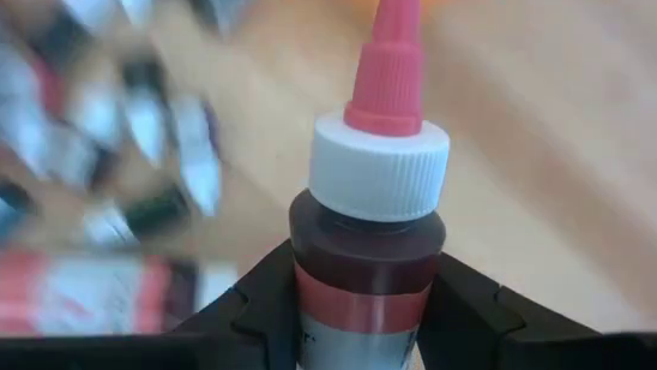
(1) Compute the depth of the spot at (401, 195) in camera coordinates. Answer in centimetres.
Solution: Looks like 7.2cm.
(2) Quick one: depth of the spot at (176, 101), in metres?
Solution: That's 0.188m.
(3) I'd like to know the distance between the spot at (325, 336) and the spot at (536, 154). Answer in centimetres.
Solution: Looks like 17.9cm.
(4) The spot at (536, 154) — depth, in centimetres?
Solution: Roughly 21.2cm.
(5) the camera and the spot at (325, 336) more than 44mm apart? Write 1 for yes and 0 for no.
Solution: 1
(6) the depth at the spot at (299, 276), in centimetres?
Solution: Approximately 8.2cm.
